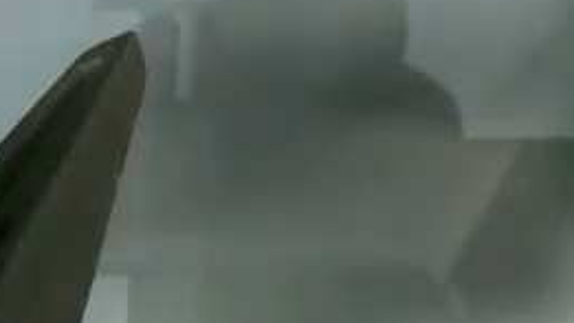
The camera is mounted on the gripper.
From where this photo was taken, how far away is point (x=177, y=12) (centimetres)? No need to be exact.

Approx. 16 centimetres.

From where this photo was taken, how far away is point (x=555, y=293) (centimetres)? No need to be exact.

Approx. 15 centimetres.

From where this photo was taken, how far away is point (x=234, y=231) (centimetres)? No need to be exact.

Approx. 15 centimetres.

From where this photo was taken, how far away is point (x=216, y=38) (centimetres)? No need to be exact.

Approx. 16 centimetres.

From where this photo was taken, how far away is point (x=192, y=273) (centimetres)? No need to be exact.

Approx. 15 centimetres.

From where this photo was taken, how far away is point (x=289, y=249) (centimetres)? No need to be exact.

Approx. 15 centimetres.

